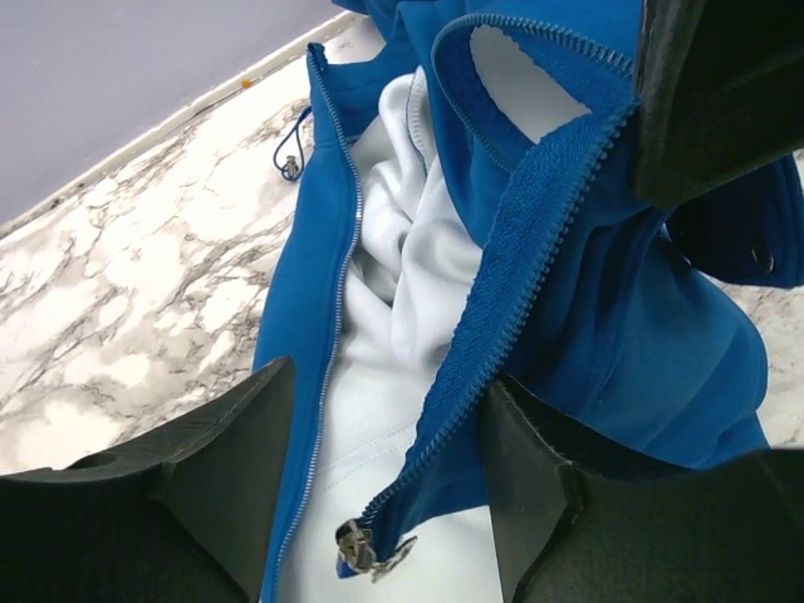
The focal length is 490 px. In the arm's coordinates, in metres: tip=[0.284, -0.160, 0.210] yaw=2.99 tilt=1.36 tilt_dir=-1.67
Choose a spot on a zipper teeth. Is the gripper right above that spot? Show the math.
Zipper teeth: at (310, 65)
Where the gripper would land: (473, 470)
Error right in the image ≈ -0.083 m
Error up in the image ≈ 0.266 m
Image right, in the arm's axes = (cos(yaw), sin(yaw)) = (cos(2.99), sin(2.99)) = (-0.989, 0.151)
Image up, in the arm's axes = (-sin(yaw), cos(yaw)) = (-0.151, -0.989)
Move = error right × image right + error up × image up = -0.083 × (-0.989, 0.151) + 0.266 × (-0.151, -0.989) = (0.042, -0.276) m
Target = tip + move = (0.284, -0.160) + (0.042, -0.276) = (0.326, -0.436) m
Length of the move = √(0.042² + (-0.276)²) = 0.279 m
Lined up (within 0.02 m)? 0.279 ≥ 0.02, so no
